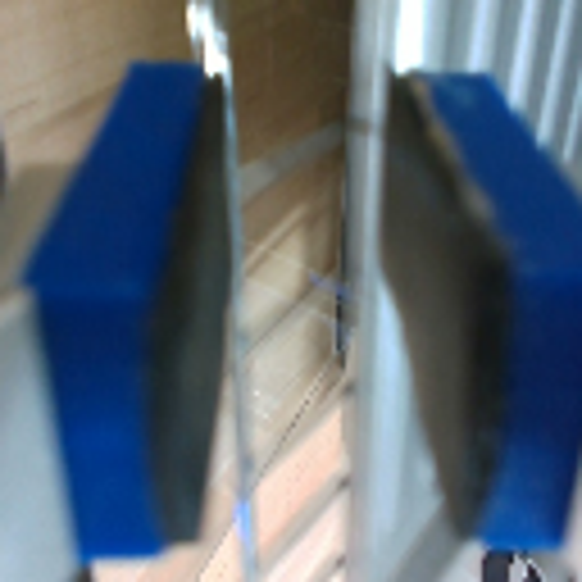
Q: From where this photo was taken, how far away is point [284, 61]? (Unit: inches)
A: 8 inches
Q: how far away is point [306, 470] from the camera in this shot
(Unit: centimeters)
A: 34 centimeters
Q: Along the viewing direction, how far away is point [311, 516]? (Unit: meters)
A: 0.37 meters
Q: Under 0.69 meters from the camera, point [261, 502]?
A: Yes
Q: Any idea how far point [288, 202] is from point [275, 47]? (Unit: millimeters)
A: 48 millimeters
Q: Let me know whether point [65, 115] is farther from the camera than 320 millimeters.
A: No
